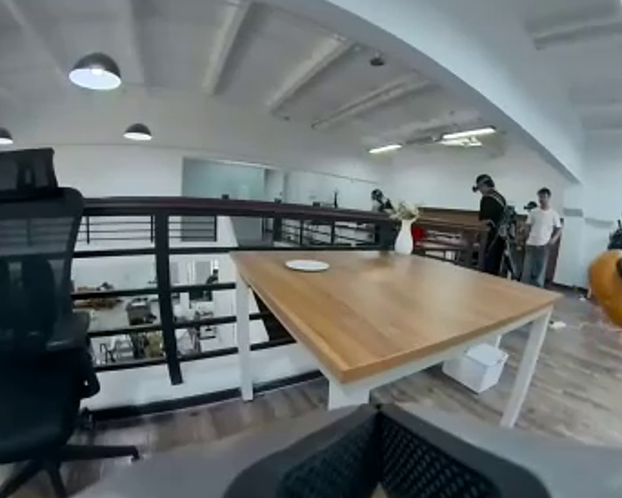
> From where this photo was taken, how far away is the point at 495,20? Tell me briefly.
About 2.0 m from the camera.
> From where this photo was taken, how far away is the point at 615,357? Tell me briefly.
About 1.5 m from the camera.
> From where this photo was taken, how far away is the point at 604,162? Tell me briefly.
About 3.2 m from the camera.
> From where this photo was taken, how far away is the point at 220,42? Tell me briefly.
About 4.2 m from the camera.
